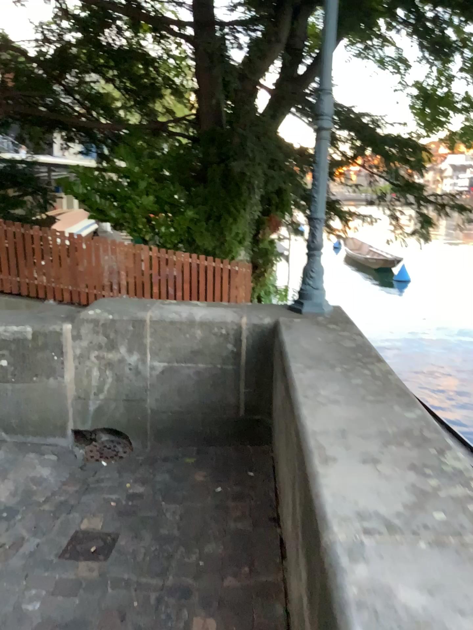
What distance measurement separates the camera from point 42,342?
3.05 meters

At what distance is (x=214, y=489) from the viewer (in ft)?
8.66

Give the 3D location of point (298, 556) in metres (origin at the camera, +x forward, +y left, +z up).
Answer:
(1.98, -0.24, -0.94)

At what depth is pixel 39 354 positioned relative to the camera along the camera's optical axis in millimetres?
3061

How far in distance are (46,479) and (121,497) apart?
0.44m

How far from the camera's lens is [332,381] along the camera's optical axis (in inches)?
78.9

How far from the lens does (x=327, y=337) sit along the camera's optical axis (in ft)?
8.48

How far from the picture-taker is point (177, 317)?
302 cm

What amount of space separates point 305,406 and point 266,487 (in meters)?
1.05

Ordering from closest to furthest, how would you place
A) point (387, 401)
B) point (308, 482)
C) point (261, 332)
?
1. point (308, 482)
2. point (387, 401)
3. point (261, 332)

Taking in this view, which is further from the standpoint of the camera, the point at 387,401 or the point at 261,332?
the point at 261,332

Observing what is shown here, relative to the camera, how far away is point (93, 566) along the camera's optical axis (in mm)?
2053

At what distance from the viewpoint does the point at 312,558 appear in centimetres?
119

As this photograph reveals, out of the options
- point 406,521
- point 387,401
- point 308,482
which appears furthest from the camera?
point 387,401

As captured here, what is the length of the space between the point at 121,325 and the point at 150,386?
400 millimetres

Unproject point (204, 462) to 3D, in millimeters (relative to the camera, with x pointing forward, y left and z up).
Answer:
(2924, 173, -863)

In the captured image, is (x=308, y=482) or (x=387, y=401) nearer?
(x=308, y=482)

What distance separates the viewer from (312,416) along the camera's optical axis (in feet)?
5.54

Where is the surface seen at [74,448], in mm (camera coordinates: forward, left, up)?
(3053, 940, -815)

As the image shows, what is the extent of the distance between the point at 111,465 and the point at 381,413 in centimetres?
175

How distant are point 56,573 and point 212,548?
0.61 metres

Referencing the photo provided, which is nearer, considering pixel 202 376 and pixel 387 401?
pixel 387 401

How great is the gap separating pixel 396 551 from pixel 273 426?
5.28ft
